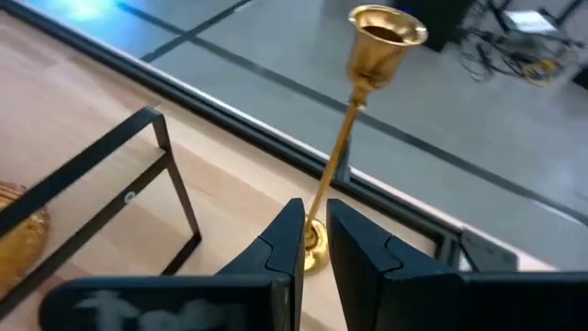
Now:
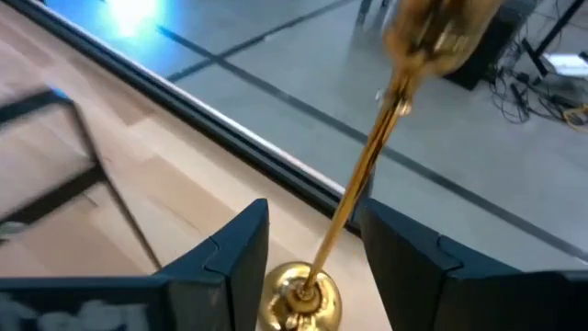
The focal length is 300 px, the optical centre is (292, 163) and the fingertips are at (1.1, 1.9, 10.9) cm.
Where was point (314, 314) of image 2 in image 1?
[312, 249]
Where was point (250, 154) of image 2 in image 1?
[249, 133]
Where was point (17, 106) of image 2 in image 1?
[127, 128]
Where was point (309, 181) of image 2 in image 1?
[298, 151]
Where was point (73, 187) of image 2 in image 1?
[156, 169]
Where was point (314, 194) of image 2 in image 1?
[304, 161]
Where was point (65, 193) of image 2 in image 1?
[152, 173]
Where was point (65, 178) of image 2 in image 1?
[151, 163]
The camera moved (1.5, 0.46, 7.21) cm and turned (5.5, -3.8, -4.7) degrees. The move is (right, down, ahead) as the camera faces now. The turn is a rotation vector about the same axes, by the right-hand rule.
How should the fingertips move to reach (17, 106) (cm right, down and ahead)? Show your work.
In image 1: (127, 128)
Lens distortion: small
Without the rotation = (127, 128) rotated by (-5.5, 3.8, 4.7) degrees = (155, 146)
Disparity in x = 155 - 17 = 138 px
Pixels from centre = 155 - 292 = -137 px
Depth = (focal length * move right - pixels from centre * move ahead) / disparity = (300 * 1.5 - (-137) * 7.21) / 138 = (450 - (-987.77)) / 138 = 1437.77 / 138 = 10.4 cm
Right of the camera: about -9.7 cm
Down from the camera: about -2.0 cm
Offset = (right, down, depth) - fingertips = (-9.7, -2.0, 10.4) - (1.1, 1.9, 10.9) = (-10.8, -3.9, -0.5) cm
If I closed now, would that point be between the fingertips? no
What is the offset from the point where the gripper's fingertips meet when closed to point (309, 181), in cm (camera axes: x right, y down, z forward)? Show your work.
In image 1: (298, 151)
Lens distortion: small
Without the rotation = (298, 151) rotated by (-5.5, 3.8, 4.7) degrees = (318, 181)
Disparity in x = 318 - 309 = 9 px, too small to triangulate
Estimated depth: about 29.9 cm
Right of the camera = (x - centre x) * depth / focal length = (309 - 292) * 29.9 / 300 = 1.7 cm
Down from the camera = (y - centre y) * depth / focal length = (181 - 163) * 29.9 / 300 = 1.8 cm
Offset = (right, down, depth) - fingertips = (1.7, 1.8, 29.9) - (1.1, 1.9, 10.9) = (0.6, -0.1, 19.0) cm
If I closed now, would that point be between the fingertips? no
